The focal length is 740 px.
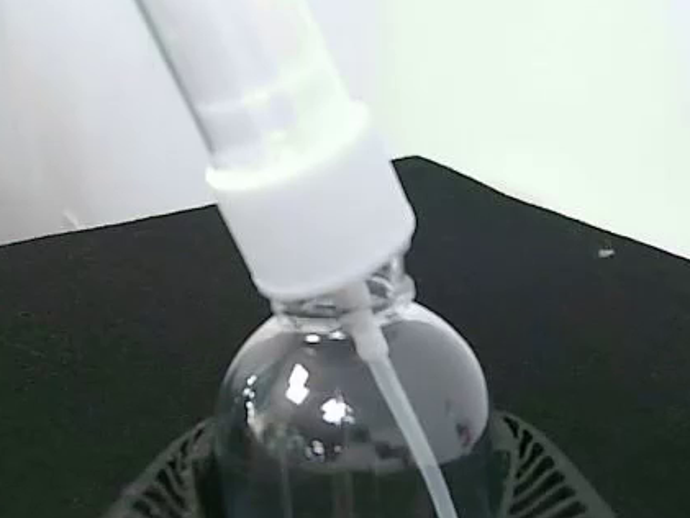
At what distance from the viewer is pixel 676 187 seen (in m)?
0.383

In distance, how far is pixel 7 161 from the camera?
1.489m

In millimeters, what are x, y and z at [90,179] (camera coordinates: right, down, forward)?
(-386, -120, 1173)

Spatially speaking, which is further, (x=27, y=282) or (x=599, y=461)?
(x=27, y=282)

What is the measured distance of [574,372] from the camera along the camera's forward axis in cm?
27.1

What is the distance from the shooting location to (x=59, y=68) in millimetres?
1125

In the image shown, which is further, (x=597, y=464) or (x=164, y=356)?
(x=164, y=356)

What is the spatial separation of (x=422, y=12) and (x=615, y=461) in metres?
0.351

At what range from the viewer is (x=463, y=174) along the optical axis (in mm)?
473

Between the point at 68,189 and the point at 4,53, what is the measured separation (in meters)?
0.300

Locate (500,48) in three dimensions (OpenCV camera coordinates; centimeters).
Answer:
(9.4, -12.6, 45.0)

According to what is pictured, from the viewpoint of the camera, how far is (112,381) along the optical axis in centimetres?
26.6

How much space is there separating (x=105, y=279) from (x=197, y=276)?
0.040m

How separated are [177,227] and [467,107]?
20.9cm

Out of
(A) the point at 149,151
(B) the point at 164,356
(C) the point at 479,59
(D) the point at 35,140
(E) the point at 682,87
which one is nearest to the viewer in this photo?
(B) the point at 164,356

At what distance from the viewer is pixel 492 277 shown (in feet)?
1.120

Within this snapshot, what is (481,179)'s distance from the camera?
49.1 cm
